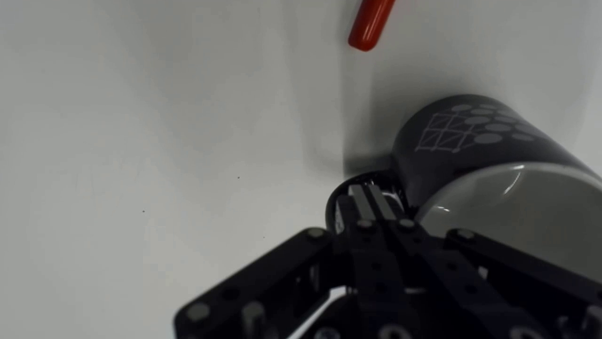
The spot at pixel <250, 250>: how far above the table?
Its height is 0.0 cm.

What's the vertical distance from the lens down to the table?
The camera is at 22.3 cm.

